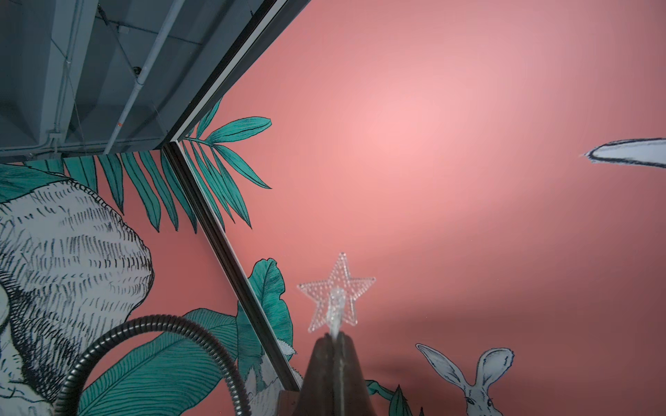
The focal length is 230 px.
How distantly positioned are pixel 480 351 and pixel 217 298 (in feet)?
2.10

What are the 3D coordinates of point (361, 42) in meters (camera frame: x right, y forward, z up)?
(0.052, 0.383, 0.262)

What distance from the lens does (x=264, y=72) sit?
0.49 metres

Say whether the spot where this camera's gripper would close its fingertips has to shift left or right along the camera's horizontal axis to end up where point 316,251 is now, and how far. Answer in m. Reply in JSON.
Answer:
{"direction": "left", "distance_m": 0.033}

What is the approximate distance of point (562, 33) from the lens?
273 millimetres

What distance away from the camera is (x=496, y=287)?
38.8 cm

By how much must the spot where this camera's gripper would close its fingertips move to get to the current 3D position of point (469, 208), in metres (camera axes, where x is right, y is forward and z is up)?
(0.224, 0.279, 0.059)

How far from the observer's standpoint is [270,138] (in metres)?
0.53

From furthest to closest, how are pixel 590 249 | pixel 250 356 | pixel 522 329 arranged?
pixel 250 356 > pixel 522 329 > pixel 590 249

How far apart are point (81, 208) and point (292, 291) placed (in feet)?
1.62

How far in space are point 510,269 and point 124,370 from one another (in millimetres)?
749

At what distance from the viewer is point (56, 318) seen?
42.5cm

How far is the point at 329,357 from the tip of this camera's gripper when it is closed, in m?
0.02

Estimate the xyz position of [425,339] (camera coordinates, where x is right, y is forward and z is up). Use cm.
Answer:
(19.7, 48.1, -24.2)

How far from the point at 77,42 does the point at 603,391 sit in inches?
123.70

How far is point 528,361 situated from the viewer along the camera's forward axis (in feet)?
1.30

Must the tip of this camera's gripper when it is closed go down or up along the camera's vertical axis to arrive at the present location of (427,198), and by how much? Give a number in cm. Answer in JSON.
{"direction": "up", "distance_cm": 7.5}

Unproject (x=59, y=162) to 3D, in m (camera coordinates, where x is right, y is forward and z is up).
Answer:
(-0.563, 0.484, 0.100)

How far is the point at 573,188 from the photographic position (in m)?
0.31

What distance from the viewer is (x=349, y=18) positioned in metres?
0.38

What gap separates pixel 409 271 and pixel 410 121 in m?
0.26

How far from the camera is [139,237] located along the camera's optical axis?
0.56 m

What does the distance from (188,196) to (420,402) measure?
774 millimetres

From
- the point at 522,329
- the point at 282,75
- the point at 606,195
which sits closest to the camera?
the point at 606,195

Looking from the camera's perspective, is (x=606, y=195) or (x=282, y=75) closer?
(x=606, y=195)
